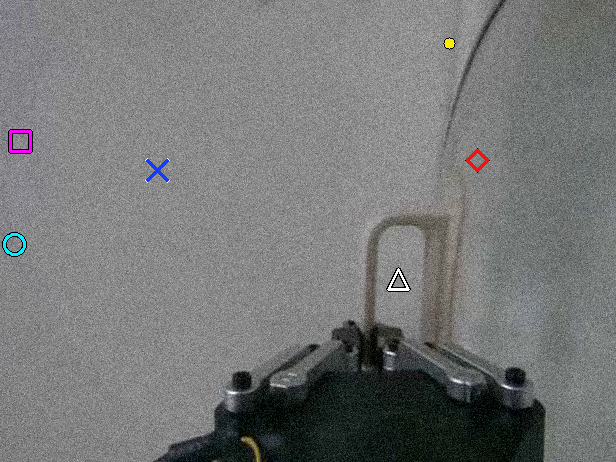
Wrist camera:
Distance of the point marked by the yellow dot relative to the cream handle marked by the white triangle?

31.8 cm

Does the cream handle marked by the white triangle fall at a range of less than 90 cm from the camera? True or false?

true

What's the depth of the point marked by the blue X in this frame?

57.7 cm

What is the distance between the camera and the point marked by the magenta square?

59.0 cm

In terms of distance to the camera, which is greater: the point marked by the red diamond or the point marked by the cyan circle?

the point marked by the cyan circle

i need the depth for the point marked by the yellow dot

51.0 cm

